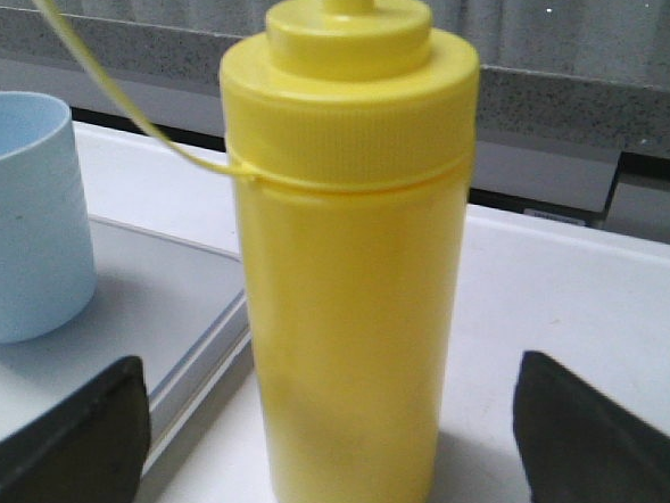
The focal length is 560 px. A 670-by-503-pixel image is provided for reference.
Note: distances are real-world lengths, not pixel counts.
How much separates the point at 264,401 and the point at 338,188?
0.09 m

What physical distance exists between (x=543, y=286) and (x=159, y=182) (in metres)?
0.29

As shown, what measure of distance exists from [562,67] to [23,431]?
339mm

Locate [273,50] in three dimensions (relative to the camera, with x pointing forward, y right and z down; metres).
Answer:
(0.121, -0.013, -0.043)

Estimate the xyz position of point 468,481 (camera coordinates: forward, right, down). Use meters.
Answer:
(0.220, 0.051, 0.089)

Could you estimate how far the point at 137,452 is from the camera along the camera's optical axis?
0.11 m

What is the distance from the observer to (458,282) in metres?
0.32

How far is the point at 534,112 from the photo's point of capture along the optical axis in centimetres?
33.7

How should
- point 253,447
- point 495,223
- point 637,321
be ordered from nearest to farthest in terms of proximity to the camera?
point 253,447 → point 637,321 → point 495,223

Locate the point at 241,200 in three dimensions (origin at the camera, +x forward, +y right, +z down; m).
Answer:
(0.134, -0.022, -0.012)

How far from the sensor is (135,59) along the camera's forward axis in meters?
0.45

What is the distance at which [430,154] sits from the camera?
0.12 meters

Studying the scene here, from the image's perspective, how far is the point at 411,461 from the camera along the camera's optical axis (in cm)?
18.0

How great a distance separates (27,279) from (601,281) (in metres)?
0.29

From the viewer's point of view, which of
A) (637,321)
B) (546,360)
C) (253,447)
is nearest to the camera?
(546,360)

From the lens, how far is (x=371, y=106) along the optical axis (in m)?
0.11

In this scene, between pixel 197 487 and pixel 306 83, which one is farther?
pixel 197 487

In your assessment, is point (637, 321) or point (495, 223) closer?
point (637, 321)

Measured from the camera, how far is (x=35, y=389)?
8.50 inches

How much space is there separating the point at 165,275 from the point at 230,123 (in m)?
0.16

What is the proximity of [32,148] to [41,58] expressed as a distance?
0.38m

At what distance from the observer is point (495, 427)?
0.24 meters

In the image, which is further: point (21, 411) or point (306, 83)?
point (21, 411)
